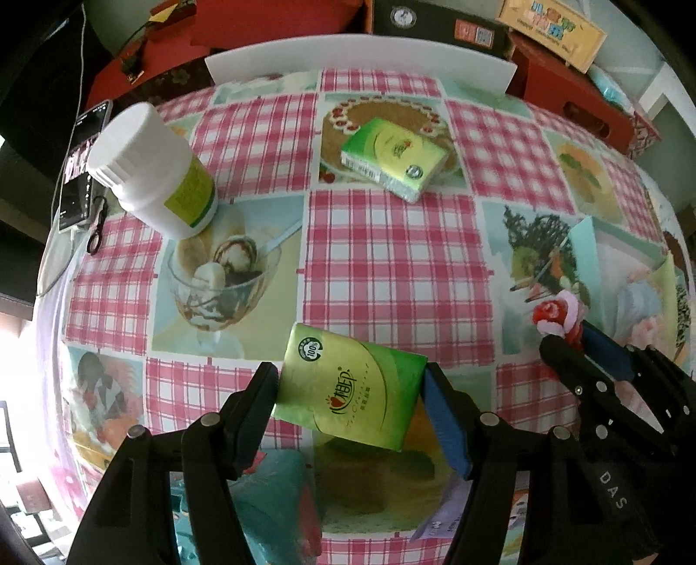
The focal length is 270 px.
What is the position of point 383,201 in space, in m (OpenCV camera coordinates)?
(0.025, -0.067, 0.174)

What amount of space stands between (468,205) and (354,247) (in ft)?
0.30

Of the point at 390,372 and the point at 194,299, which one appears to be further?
the point at 194,299

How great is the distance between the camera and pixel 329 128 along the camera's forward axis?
0.19 m

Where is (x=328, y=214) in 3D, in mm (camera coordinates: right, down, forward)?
(-12, -56, 173)

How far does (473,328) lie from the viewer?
0.502ft

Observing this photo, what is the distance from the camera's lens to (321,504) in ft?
0.43

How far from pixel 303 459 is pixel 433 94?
0.33 m

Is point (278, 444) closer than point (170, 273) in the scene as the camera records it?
Yes

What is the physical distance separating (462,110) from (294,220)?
197 mm

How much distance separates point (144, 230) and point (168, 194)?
0.296 ft

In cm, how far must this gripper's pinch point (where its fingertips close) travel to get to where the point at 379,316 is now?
4.0

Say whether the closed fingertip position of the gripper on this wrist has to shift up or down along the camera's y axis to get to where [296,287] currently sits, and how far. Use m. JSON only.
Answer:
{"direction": "up", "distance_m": 0.042}

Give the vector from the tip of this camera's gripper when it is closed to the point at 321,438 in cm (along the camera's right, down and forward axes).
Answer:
(-1.5, 4.7, 1.1)

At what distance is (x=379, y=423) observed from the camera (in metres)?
0.10

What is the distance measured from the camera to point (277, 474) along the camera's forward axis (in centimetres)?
10.3

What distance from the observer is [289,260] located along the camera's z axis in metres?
0.17

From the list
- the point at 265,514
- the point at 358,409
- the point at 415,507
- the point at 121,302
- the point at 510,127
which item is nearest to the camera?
the point at 265,514

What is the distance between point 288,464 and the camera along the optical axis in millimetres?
118

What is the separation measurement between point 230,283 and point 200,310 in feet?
0.09

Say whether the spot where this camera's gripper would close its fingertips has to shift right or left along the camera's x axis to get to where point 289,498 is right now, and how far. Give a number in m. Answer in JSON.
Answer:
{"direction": "left", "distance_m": 0.025}

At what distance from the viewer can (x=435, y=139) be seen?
18.7 cm

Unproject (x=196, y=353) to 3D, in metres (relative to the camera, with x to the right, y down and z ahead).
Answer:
(-0.098, 0.035, 0.153)

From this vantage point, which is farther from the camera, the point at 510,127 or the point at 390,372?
the point at 510,127

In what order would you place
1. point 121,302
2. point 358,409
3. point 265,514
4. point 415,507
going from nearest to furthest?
1. point 265,514
2. point 358,409
3. point 415,507
4. point 121,302

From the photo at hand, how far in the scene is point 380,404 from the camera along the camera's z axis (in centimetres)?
10.7

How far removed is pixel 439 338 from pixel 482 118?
0.22 metres
